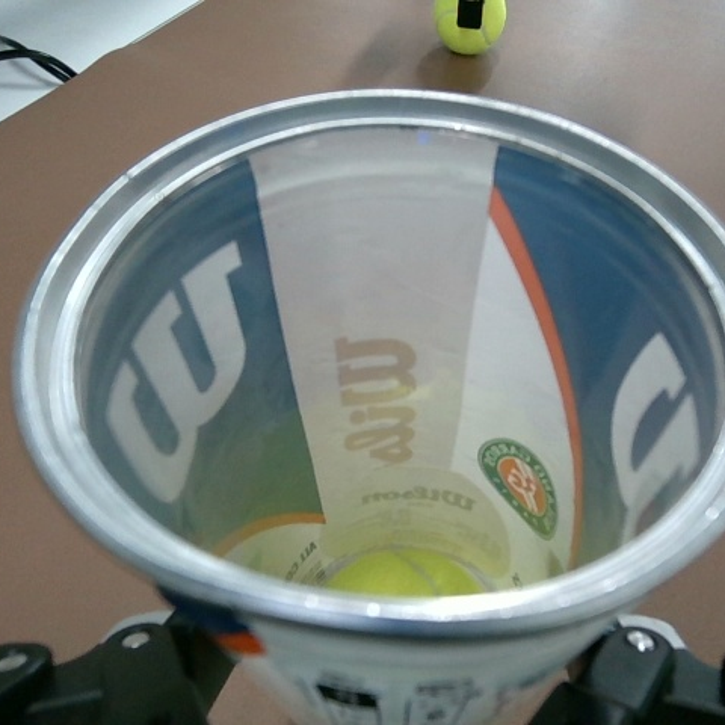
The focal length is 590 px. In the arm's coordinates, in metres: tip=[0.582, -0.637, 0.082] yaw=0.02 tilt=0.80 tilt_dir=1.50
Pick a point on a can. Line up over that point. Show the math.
Can: pixel (361, 336)
Going straight down, the gripper lands at: (399, 665)
Gap right in the image ≈ -0.015 m
Gap up in the image ≈ 0.056 m
Image right, in the arm's axes = (cos(yaw), sin(yaw)) = (cos(0.02), sin(0.02)) = (1.000, 0.020)
Image up, in the arm's axes = (-sin(yaw), cos(yaw)) = (-0.020, 1.000)
Move = gap right * image right + gap up * image up = -0.015 * (1.000, 0.020) + 0.056 * (-0.020, 1.000) = (-0.016, 0.056) m
New position = tip + move = (0.582, -0.637) + (-0.016, 0.056) = (0.566, -0.581) m
Length of the move = sqrt((-0.016)^2 + 0.056^2) = 0.058 m
Lined up before the move (within 0.02 m)? 0.058 >= 0.02, so no
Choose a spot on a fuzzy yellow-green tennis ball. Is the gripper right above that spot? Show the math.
Fuzzy yellow-green tennis ball: pixel (391, 573)
Going straight down, the gripper lands at: (399, 665)
Gap right in the image ≈ -0.004 m
Gap up in the image ≈ 0.026 m
Image right, in the arm's axes = (cos(yaw), sin(yaw)) = (cos(0.02), sin(0.02)) = (1.000, 0.020)
Image up, in the arm's axes = (-sin(yaw), cos(yaw)) = (-0.020, 1.000)
Move = gap right * image right + gap up * image up = -0.004 * (1.000, 0.020) + 0.026 * (-0.020, 1.000) = (-0.005, 0.026) m
New position = tip + move = (0.582, -0.637) + (-0.005, 0.026) = (0.577, -0.611) m
Length of the move = sqrt((-0.005)^2 + 0.026^2) = 0.026 m
Lined up (within 0.02 m)? 0.026 >= 0.02, so no
